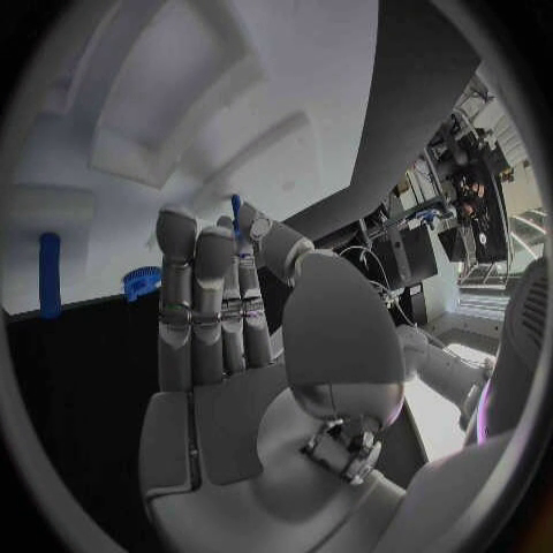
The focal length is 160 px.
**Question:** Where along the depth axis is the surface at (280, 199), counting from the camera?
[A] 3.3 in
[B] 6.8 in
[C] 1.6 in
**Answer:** B

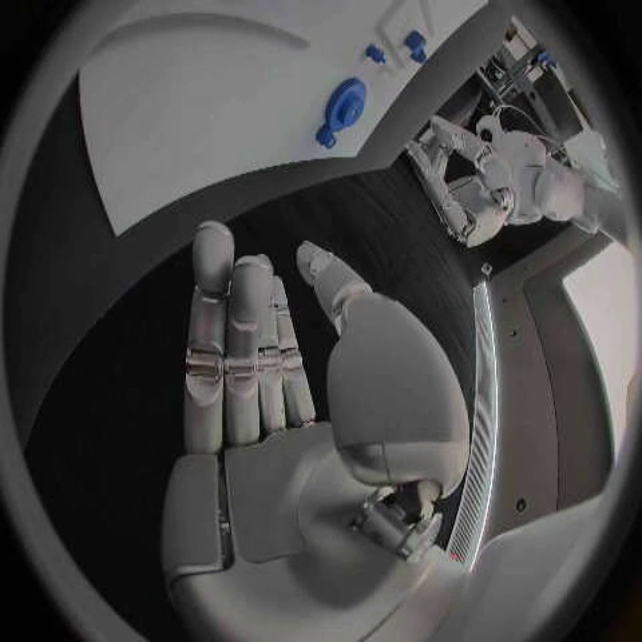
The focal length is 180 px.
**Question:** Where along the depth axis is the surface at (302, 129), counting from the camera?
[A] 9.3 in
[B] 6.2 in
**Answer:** B

